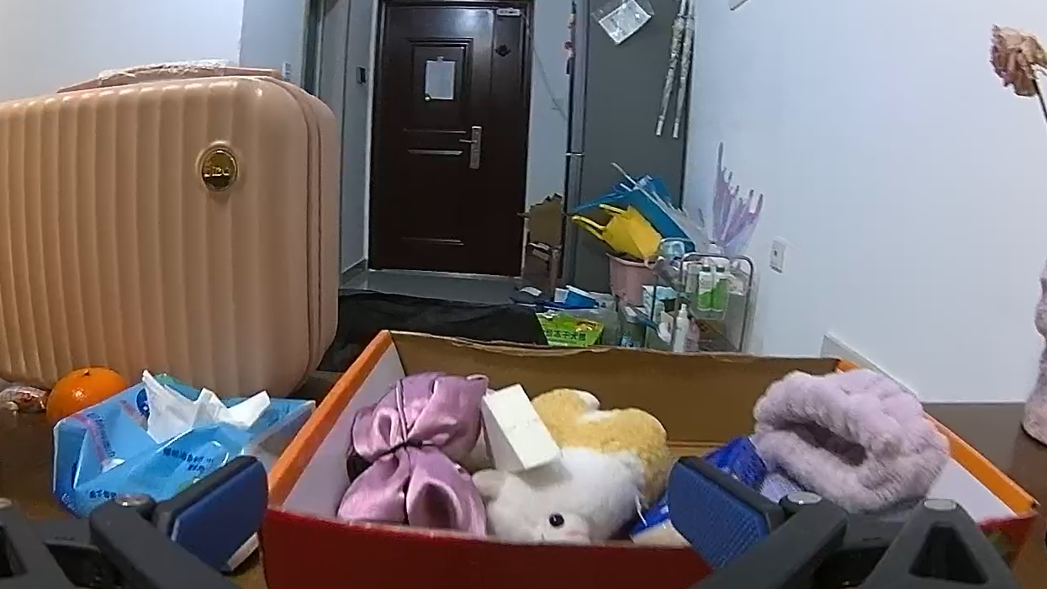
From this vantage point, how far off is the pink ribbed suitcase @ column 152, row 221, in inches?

Roughly 14.7 inches.

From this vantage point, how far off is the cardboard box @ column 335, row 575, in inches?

Roughly 8.0 inches.

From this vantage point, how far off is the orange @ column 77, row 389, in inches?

Roughly 13.2 inches.

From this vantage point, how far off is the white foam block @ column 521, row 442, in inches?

Roughly 10.9 inches.

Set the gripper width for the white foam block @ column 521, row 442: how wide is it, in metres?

Roughly 0.027 metres.

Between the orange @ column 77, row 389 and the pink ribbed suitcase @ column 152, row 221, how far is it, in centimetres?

Roughly 11.9 centimetres.

